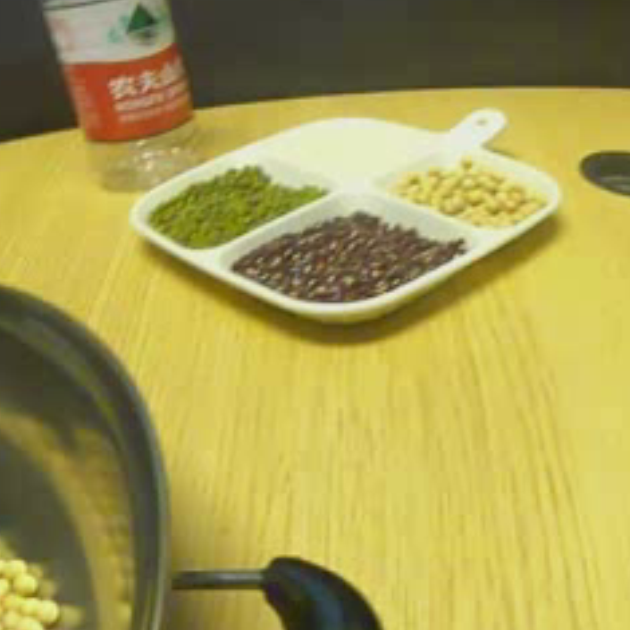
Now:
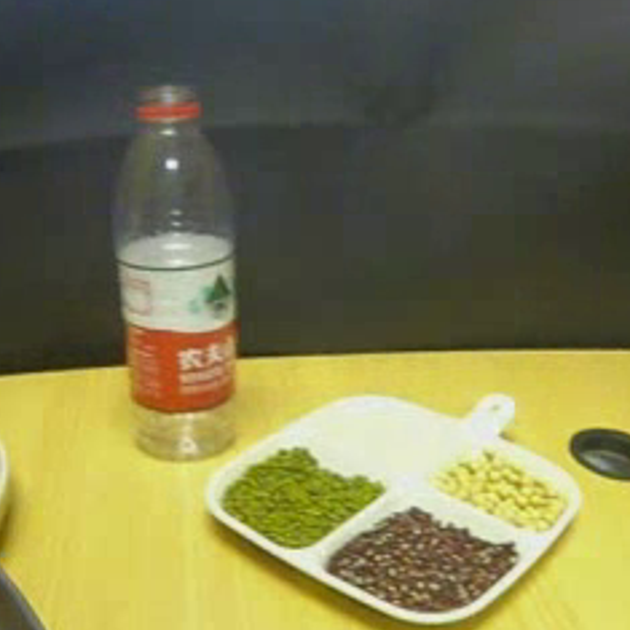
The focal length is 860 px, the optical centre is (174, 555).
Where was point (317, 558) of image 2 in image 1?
[224, 258]
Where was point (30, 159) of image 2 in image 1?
out of view
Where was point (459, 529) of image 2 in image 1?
[406, 230]
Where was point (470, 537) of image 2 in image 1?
[416, 237]
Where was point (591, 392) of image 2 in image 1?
[623, 121]
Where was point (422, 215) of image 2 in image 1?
out of view
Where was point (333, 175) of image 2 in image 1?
out of view
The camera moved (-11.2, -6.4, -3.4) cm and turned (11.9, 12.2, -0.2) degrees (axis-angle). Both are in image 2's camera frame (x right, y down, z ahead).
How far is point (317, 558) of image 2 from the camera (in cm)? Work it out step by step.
Same point in image 1: (224, 258)
Lens distortion: too large to triangulate
Depth: about 37.8 cm
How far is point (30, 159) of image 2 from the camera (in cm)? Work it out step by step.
Same point in image 1: out of view, so can't triangulate
Depth: about 48.2 cm
